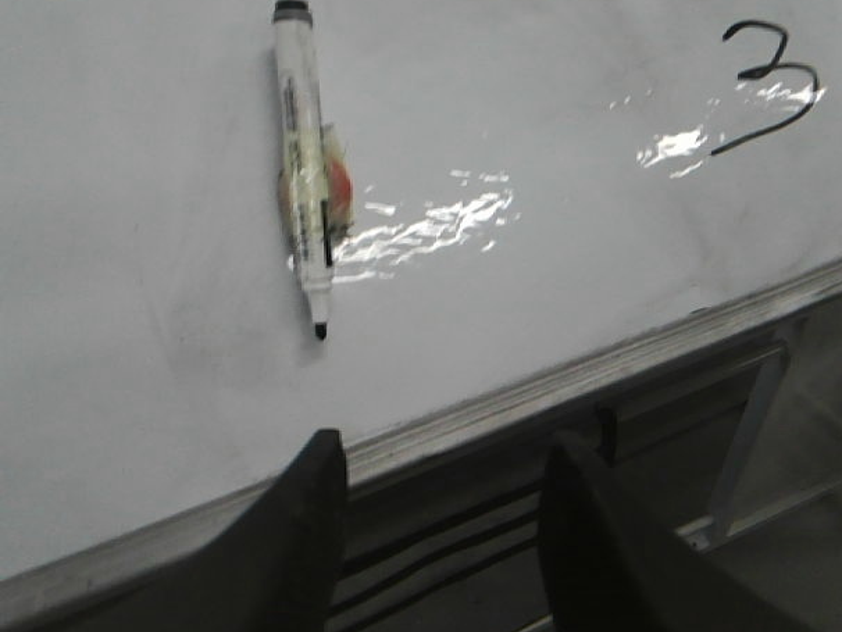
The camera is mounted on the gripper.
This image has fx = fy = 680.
How far should the end effector advance along its axis to be level with the marker at pixel 295,49? A rough figure will do.
Answer: Along the gripper's pointing direction, the marker at pixel 295,49 lies ahead of the fingertips by 20cm.
Find how much the marker at pixel 295,49 is above or below the end effector axis, per the wrist camera. A rough figure will do.
Answer: For the arm to point straight at the marker at pixel 295,49, its up/down shift in the gripper's own frame is 6cm up.
Should the hand be moved left or right to match up with the marker at pixel 295,49?
Answer: The marker at pixel 295,49 is positioned to the gripper's left.
